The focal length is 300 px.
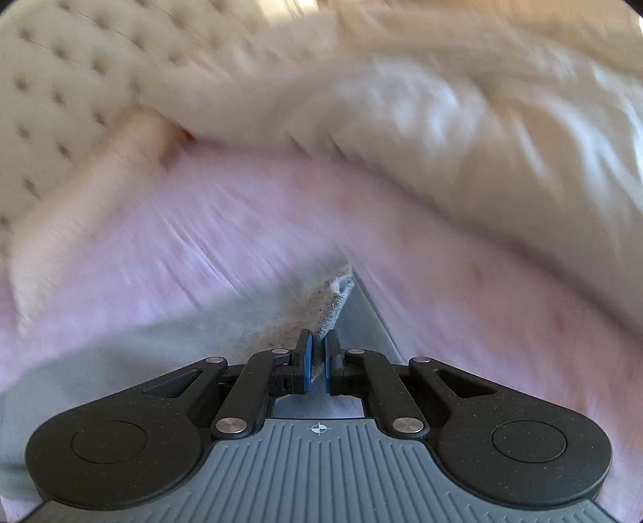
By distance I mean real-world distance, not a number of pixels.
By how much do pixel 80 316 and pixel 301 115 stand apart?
1.390ft

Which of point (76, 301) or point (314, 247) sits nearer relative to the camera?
point (314, 247)

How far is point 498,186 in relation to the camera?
0.683ft

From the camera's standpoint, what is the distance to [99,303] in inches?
12.94

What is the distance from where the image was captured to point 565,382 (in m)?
0.134

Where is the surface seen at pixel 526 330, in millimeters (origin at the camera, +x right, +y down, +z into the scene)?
(144, 43, 168)

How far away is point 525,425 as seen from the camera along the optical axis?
0.158ft

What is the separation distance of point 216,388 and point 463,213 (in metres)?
0.243

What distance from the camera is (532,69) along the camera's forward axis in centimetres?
24.0

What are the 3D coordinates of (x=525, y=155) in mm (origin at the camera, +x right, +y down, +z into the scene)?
(169, -92, 190)

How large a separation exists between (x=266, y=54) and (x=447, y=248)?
0.615 m

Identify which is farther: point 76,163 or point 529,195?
point 76,163

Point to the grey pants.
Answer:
(321, 301)

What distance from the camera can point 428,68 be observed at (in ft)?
1.062

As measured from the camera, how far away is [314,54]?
0.502 metres

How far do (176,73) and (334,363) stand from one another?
0.662 metres

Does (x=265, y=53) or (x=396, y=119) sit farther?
(x=265, y=53)

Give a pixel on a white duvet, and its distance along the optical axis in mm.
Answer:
(482, 141), 222 mm

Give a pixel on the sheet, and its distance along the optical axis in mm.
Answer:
[201,250], 317 mm

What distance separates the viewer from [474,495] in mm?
35
